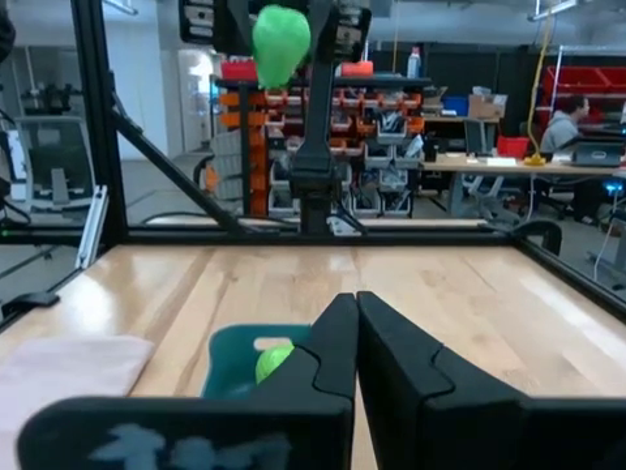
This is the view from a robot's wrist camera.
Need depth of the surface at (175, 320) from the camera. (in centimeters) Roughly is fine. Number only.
49

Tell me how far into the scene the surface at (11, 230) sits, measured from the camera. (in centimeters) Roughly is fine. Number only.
77

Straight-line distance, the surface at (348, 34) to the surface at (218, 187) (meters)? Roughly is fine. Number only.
2.55

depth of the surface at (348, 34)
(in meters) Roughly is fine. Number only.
0.42

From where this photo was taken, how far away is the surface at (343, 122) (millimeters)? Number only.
2222

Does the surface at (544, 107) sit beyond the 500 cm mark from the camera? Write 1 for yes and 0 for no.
0

